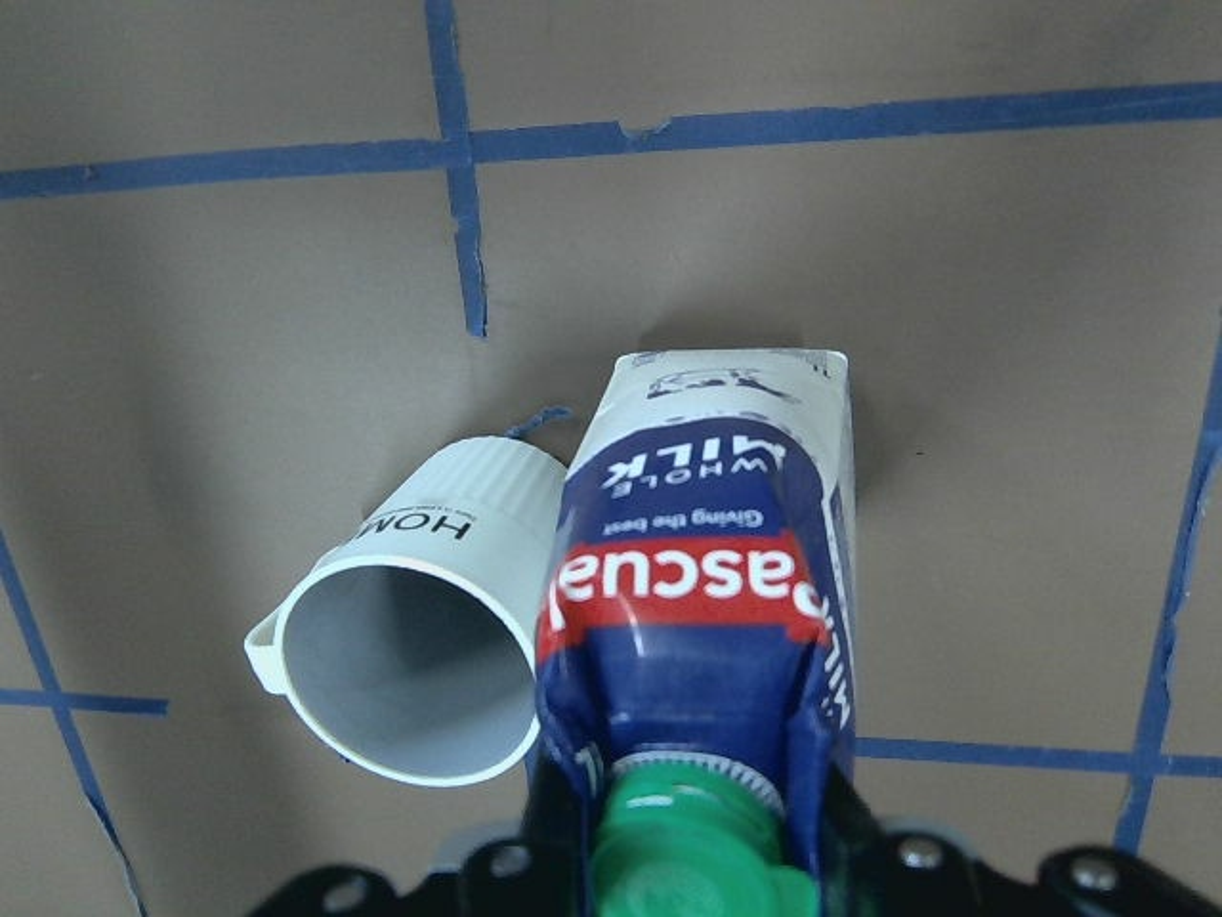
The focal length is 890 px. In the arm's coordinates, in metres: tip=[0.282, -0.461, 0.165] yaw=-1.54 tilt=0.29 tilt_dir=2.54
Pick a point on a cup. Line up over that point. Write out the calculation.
Cup: pixel (401, 648)
Going straight down, the gripper lands at: (732, 458)
Error right in the picture ≈ -0.113 m
Error up in the picture ≈ -0.061 m
Picture right, in the arm's axes = (cos(yaw), sin(yaw)) = (cos(-1.54), sin(-1.54)) = (0.031, -1.000)
Picture up, in the arm's axes = (-sin(yaw), cos(yaw)) = (1.000, 0.031)
Move = error right · picture right + error up · picture up = -0.113 · (0.031, -1.000) + (-0.061) · (1.000, 0.031) = (-0.065, 0.111) m
Goal = tip + move = (0.282, -0.461) + (-0.065, 0.111) = (0.217, -0.350) m
Length of the move = √((-0.065)² + 0.111²) = 0.129 m
Lined up before the move (within 0.02 m)? 0.129 ≥ 0.02, so no
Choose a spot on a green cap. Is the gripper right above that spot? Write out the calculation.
Green cap: pixel (684, 841)
Going straight down, the gripper lands at: (732, 458)
Error right in the picture ≈ 0.004 m
Error up in the picture ≈ 0.019 m, after correcting for the viewing angle (in raw pixels, the point is below the landing spot)
Picture right, in the arm's axes = (cos(yaw), sin(yaw)) = (cos(-1.54), sin(-1.54)) = (0.031, -1.000)
Picture up, in the arm's axes = (-sin(yaw), cos(yaw)) = (1.000, 0.031)
Move = error right · picture right + error up · picture up = 0.004 · (0.031, -1.000) + 0.019 · (1.000, 0.031) = (0.019, -0.003) m
Goal = tip + move = (0.282, -0.461) + (0.019, -0.003) = (0.301, -0.464) m
Length of the move = √(0.019² + (-0.003)²) = 0.019 m
Lined up (within 0.02 m)? 0.019 < 0.02, so yes
